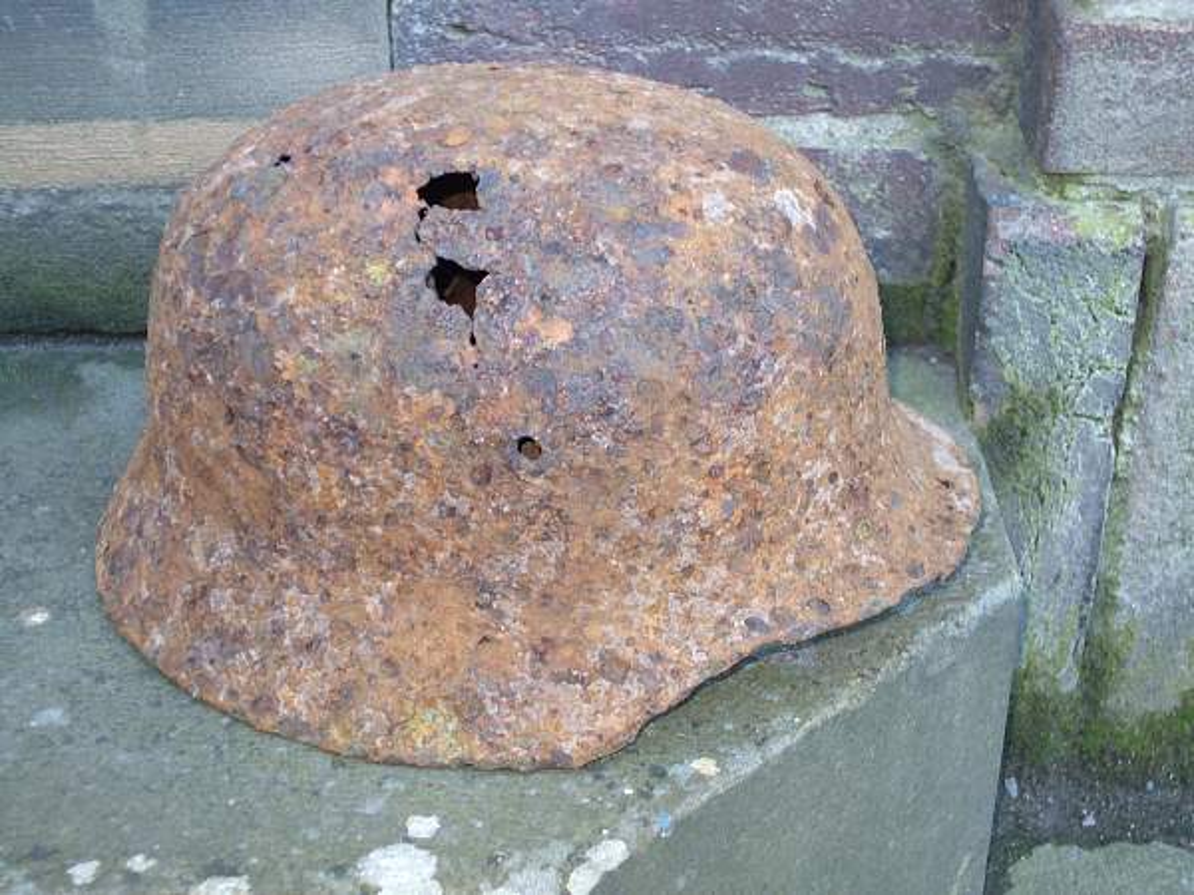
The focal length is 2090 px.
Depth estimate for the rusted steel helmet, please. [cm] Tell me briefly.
Approximately 63.9cm.
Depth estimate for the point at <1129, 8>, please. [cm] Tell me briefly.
Approximately 80.2cm.
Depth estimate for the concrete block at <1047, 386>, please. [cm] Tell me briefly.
Approximately 85.8cm.
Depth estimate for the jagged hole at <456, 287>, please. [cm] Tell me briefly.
Approximately 65.0cm.
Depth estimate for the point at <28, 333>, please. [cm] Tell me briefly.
Approximately 94.1cm.
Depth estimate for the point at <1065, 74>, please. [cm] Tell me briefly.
Approximately 80.5cm.
